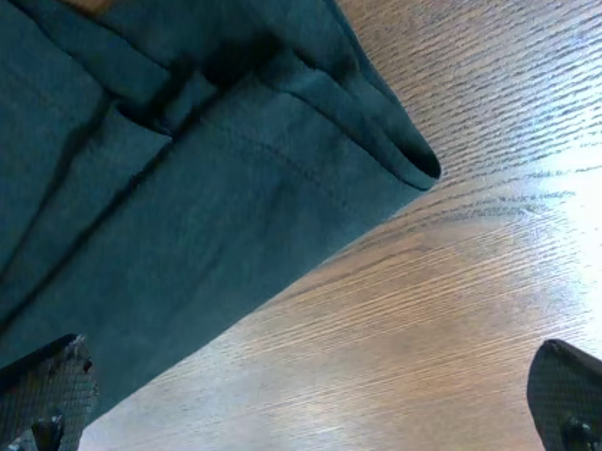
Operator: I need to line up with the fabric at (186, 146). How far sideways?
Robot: left 4.8 cm
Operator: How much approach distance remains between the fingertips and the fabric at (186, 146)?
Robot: ~9.8 cm
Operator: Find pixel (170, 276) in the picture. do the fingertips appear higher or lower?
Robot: lower
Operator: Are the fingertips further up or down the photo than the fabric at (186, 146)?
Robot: down
